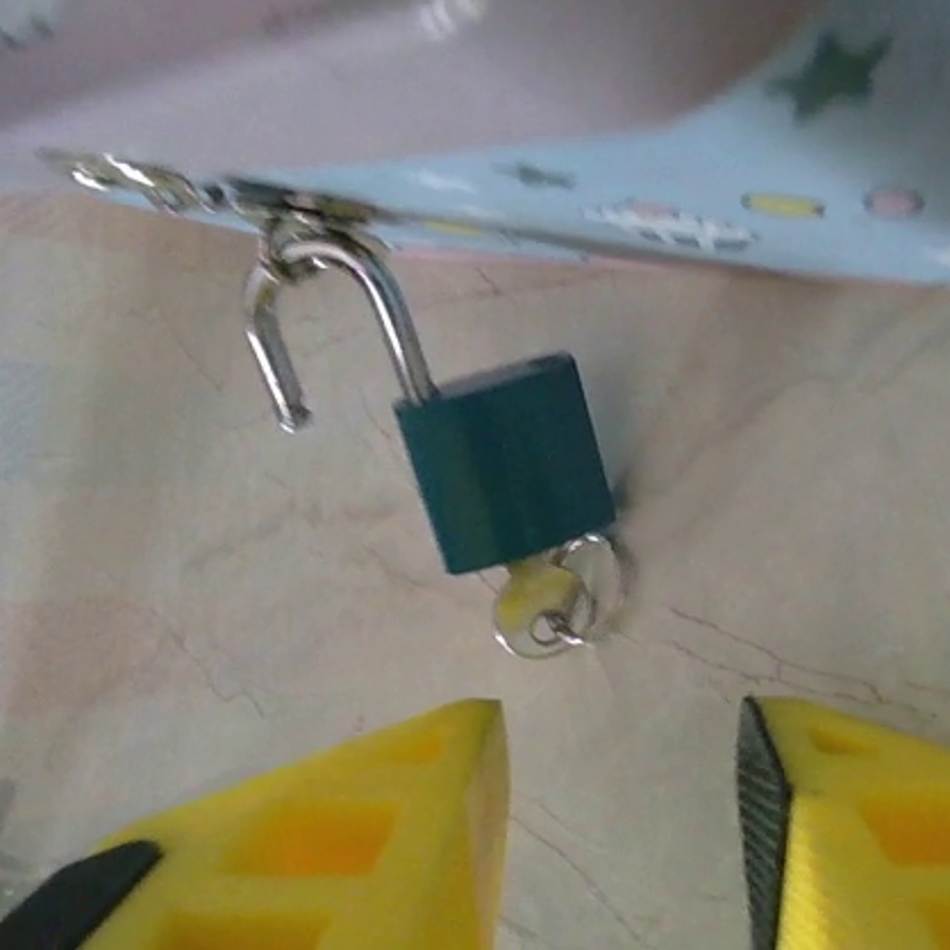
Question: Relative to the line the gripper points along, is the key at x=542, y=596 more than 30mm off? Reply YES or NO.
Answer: NO

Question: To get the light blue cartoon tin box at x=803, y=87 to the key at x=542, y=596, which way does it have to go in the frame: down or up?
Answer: down

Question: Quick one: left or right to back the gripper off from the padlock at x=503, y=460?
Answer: right

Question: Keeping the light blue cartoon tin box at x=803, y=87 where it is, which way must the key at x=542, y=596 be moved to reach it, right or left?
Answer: right

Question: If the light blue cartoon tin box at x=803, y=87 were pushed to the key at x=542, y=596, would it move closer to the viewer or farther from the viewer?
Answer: farther

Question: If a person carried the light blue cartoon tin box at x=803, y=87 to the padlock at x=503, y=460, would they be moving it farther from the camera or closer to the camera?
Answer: farther

